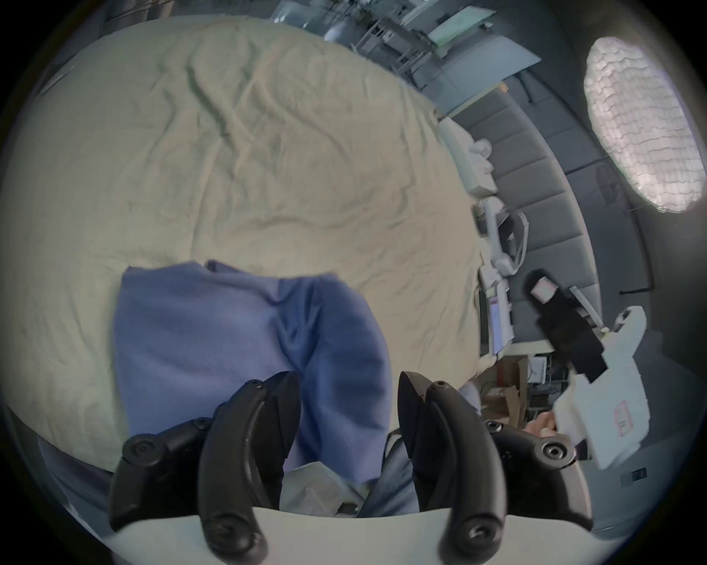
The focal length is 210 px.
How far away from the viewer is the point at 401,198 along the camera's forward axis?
13.69 inches

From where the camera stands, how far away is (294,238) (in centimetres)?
21.7

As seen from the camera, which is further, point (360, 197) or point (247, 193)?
point (360, 197)

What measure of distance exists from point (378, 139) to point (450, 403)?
44.2cm

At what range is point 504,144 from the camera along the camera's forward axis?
0.59 m

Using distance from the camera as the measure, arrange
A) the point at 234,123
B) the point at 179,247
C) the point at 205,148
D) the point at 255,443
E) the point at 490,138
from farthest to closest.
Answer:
1. the point at 490,138
2. the point at 234,123
3. the point at 205,148
4. the point at 179,247
5. the point at 255,443

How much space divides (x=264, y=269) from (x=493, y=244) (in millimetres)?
620

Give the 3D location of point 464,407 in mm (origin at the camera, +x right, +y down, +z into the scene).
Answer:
(43, 48, 64)

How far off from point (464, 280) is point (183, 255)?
48.3 cm

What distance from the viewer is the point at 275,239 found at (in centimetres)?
20.4

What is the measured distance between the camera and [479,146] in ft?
1.73

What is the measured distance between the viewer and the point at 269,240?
0.20m

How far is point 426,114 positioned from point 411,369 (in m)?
0.87

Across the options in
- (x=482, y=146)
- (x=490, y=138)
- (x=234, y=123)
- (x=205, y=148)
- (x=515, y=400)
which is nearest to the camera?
(x=205, y=148)

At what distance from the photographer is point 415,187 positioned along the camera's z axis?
38.6 cm

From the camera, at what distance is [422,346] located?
0.984ft

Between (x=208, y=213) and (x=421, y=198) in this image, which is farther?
(x=421, y=198)

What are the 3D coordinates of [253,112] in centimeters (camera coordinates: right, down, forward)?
(-14.1, -24.2, 20.7)

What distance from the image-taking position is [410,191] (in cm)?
37.2

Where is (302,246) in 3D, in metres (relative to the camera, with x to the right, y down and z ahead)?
(-0.055, -0.041, 0.221)

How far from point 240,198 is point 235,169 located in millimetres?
41

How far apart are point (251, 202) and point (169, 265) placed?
0.10m

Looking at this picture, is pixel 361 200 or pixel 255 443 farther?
pixel 361 200
